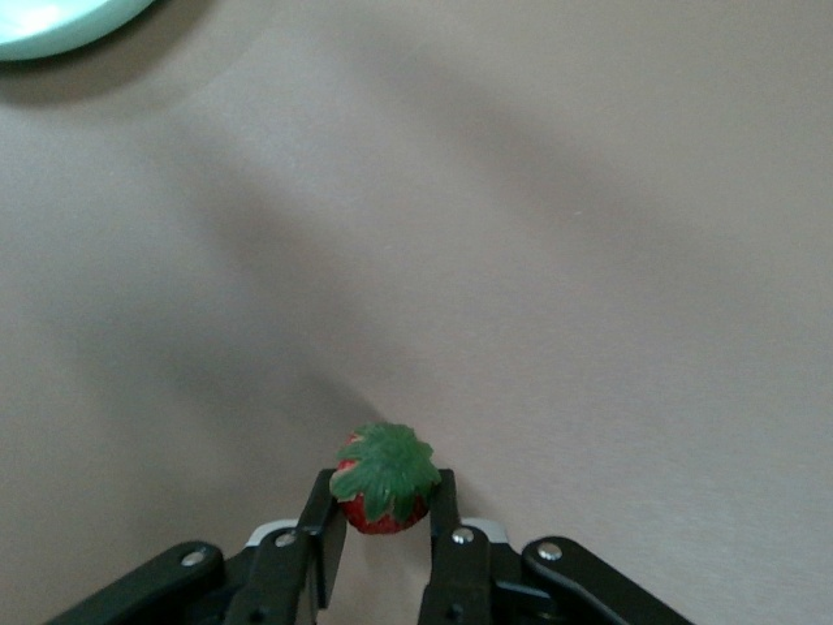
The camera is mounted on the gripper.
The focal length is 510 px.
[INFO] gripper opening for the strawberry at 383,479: 3 centimeters
